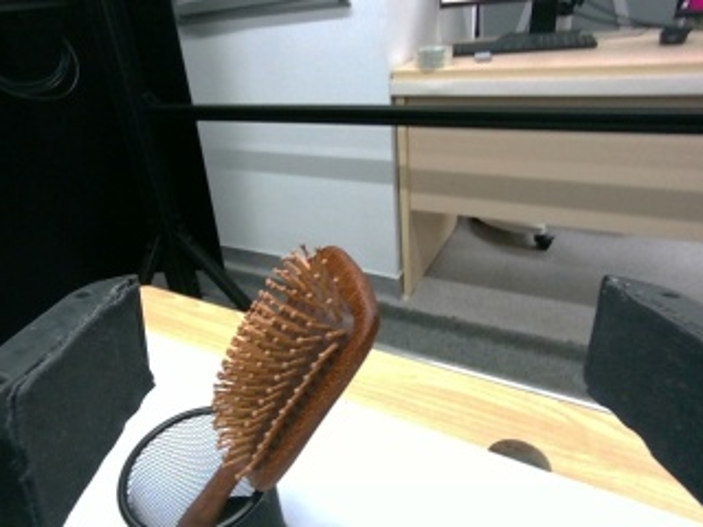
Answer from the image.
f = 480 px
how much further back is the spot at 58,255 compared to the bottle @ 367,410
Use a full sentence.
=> There isn't a bottle in this view.
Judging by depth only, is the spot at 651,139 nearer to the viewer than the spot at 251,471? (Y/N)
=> N
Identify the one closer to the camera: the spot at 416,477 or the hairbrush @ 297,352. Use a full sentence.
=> Weighing the spot at 416,477 against the hairbrush @ 297,352 for camera distance, the nearer is the hairbrush @ 297,352.
